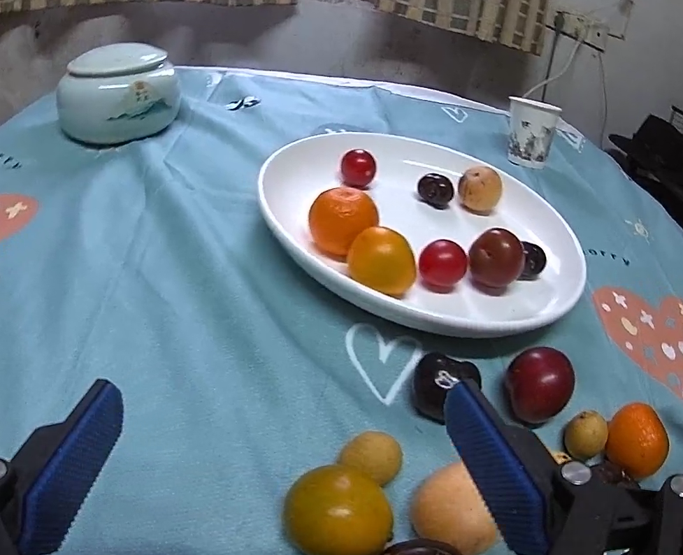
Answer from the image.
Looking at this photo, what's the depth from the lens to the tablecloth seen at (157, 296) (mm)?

229

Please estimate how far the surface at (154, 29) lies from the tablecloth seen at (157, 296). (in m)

1.01

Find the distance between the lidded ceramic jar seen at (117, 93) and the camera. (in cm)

33

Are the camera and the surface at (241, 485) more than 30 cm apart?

no

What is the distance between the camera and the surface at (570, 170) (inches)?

21

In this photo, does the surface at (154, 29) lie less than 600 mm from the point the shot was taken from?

no

